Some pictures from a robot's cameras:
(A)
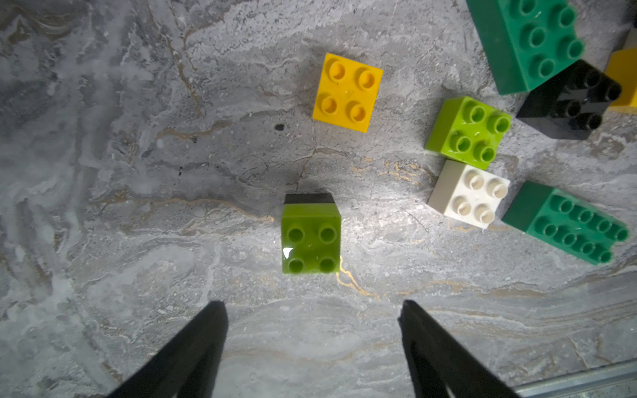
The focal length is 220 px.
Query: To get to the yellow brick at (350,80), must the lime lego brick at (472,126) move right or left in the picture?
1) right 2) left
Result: 2
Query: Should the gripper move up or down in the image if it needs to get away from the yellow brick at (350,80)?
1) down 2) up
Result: 1
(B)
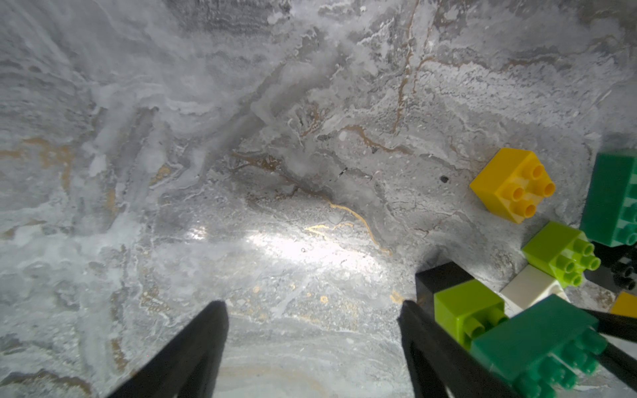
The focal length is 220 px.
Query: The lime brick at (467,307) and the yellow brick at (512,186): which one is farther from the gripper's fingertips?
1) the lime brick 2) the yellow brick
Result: 2
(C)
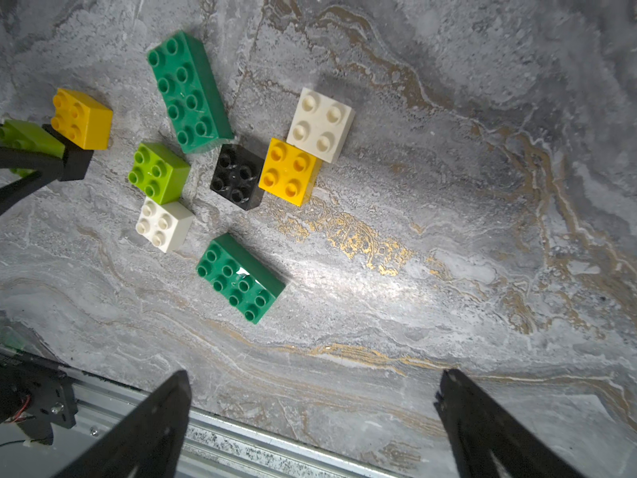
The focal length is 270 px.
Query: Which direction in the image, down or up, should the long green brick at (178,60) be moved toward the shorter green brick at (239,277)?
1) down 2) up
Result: 1
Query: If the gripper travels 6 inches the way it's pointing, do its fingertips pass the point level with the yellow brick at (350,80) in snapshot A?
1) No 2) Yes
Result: 2
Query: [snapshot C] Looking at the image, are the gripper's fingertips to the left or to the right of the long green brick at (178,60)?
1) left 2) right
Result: 2
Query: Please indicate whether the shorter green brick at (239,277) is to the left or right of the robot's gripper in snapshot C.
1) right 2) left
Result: 2
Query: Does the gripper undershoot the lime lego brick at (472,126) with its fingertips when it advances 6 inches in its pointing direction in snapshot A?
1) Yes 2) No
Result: 2
